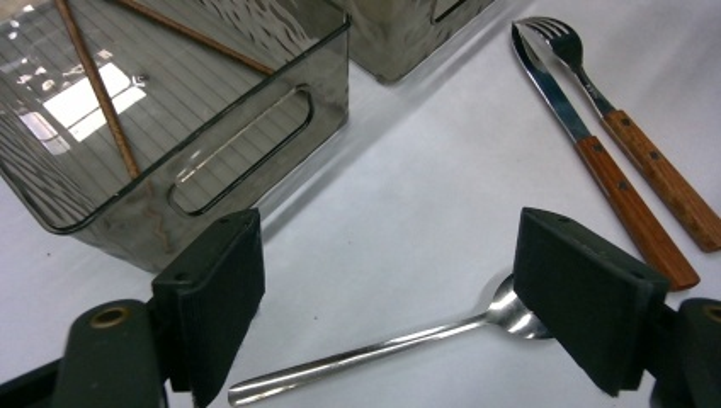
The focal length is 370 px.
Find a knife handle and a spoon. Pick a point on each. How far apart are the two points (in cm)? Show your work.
Knife handle: at (658, 250), depth ≈ 19.7 cm
Spoon: at (507, 315), depth ≈ 18.7 cm
Offset in the image plane ≈ 9.2 cm
Depth offset = 19.7 - 18.7 = 1.0 cm
Total distance = √(offset in the image plane² + depth offset²) = √(9.2² + 1.0²) = 9.3 cm
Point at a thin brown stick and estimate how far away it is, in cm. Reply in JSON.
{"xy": [158, 17], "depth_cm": 27.4}
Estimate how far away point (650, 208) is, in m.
0.22
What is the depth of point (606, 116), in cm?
23.8
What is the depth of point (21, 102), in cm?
24.7
